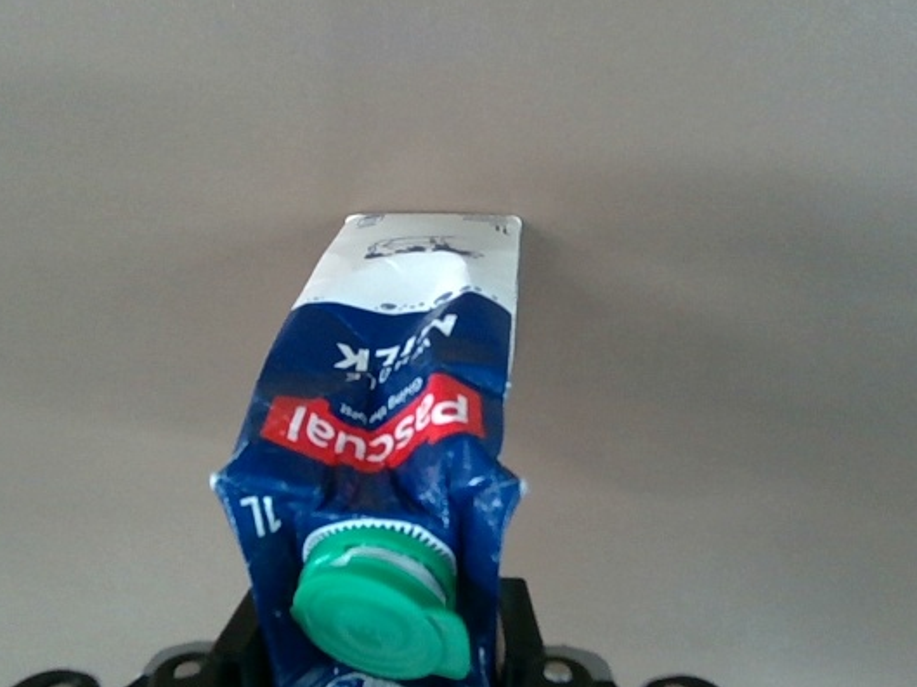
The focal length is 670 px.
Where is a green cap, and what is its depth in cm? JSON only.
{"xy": [375, 592], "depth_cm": 11.8}
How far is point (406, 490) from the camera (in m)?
0.13
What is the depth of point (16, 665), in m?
0.45
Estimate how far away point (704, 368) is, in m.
0.31
